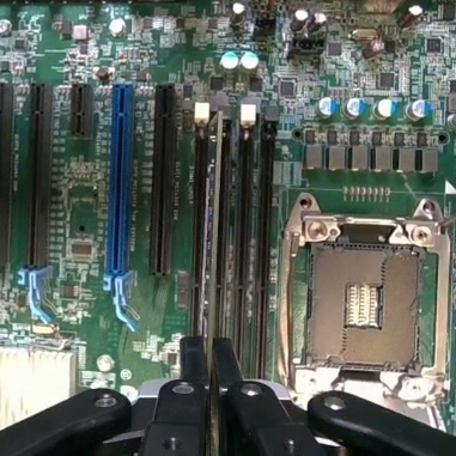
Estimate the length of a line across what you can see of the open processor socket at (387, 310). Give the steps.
True span ≈ 6.5 cm
Edges: (305, 308), (448, 312)
Span in the image = sqrt((448 - 305)^2 + (312 - 308)^2) = 143 px
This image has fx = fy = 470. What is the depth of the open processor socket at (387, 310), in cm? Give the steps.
Distance from the camera = focal length * true span / span in the image = 470 * 6.5 / 143 = 21.4 cm
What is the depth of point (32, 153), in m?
0.229
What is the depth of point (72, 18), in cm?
23.5
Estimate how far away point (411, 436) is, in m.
0.089
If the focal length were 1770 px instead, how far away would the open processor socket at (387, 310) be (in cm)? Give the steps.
Distance from the camera = focal length * true span / span in the image = 1770 * 6.5 / 143 = 80.5 cm
